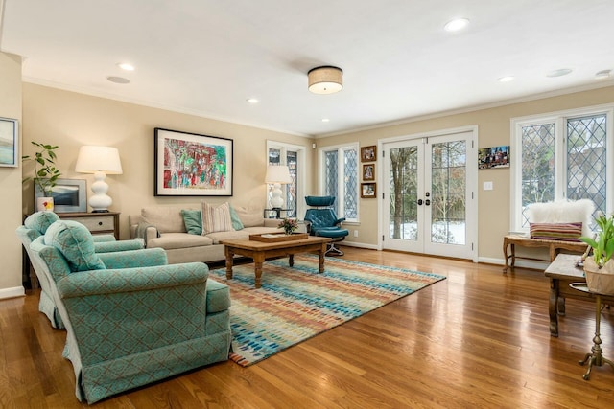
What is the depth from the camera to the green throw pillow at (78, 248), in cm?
152.5
